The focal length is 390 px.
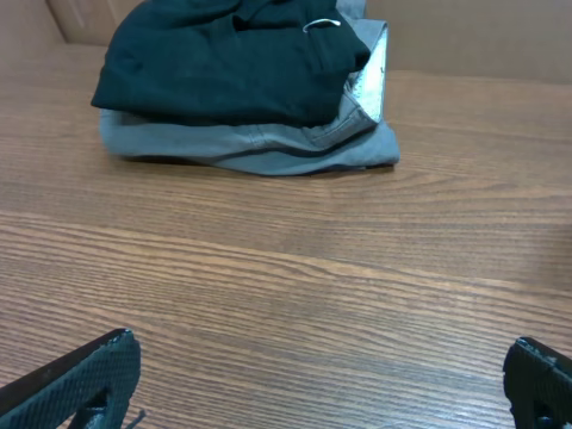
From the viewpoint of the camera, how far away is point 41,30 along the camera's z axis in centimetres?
61.3

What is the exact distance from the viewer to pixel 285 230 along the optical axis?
0.30 meters

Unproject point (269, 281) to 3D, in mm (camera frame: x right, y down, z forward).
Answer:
(-10, 46, 265)

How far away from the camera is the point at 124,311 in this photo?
0.26 meters

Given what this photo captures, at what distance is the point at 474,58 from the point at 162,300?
48.7 centimetres

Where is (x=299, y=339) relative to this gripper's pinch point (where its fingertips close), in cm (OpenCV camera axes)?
(0.0, 4.1, 13.7)

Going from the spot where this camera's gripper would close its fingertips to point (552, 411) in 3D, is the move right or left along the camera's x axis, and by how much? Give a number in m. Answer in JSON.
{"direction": "right", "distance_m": 0.046}

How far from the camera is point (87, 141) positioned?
16.52 inches

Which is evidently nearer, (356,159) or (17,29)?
(356,159)

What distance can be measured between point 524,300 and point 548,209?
109 mm

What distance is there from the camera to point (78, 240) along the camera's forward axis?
0.31 metres

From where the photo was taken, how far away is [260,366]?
0.725 feet

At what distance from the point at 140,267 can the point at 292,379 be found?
13.8cm

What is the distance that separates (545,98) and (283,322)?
44.3 cm

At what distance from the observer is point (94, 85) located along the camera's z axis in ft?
1.73

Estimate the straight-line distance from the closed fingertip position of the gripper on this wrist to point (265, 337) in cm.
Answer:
14.7

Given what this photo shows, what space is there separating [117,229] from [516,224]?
0.32m

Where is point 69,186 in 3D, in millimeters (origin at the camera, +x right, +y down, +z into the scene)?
(-190, -25, 361)

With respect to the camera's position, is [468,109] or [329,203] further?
[468,109]

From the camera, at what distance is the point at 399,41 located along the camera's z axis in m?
0.51

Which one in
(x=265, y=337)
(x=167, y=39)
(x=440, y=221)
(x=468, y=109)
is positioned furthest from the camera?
(x=468, y=109)

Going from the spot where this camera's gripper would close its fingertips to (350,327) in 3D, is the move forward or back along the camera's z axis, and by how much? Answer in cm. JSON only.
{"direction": "forward", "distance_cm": 14.1}

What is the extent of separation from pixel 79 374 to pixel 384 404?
0.17 metres

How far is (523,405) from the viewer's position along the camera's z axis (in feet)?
0.27

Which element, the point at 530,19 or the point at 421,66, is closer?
the point at 530,19

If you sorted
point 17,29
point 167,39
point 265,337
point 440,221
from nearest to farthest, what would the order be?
1. point 265,337
2. point 440,221
3. point 167,39
4. point 17,29

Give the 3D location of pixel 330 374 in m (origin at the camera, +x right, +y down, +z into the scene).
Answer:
(0.025, 0.089, 0.214)
